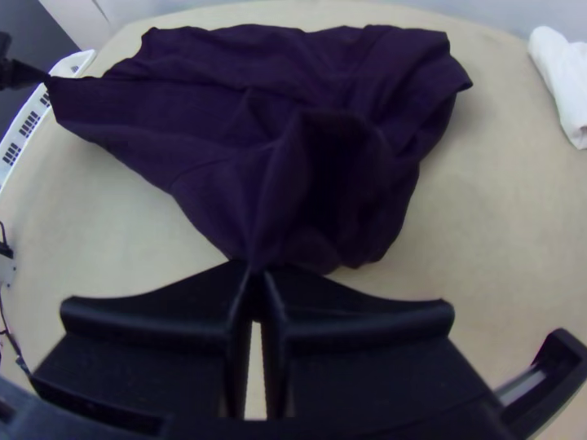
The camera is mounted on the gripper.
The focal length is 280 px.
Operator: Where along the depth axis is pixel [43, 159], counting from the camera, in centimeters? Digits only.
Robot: 39.9
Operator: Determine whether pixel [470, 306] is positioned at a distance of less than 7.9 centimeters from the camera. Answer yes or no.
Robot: No
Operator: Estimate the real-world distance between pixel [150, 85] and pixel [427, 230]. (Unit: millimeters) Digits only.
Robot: 397
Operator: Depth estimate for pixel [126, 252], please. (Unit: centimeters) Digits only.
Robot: 26.5
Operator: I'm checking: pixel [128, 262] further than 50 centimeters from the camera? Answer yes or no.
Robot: No
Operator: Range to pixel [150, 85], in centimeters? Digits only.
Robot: 33.5
